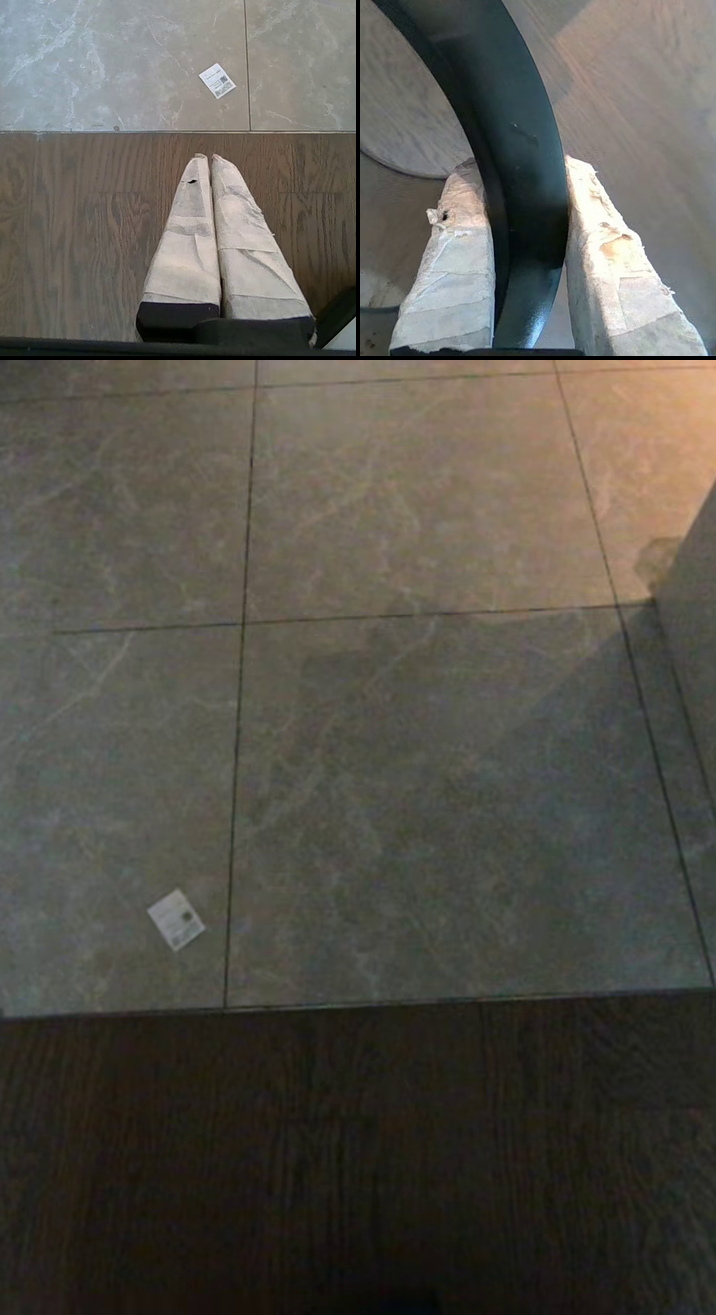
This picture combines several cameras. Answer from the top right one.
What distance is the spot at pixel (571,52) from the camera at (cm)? 76.0
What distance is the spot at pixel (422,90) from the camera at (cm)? 65.8
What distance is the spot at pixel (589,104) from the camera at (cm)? 78.7
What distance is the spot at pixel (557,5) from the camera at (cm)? 74.0
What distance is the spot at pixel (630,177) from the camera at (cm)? 84.6
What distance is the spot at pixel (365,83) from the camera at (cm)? 61.8
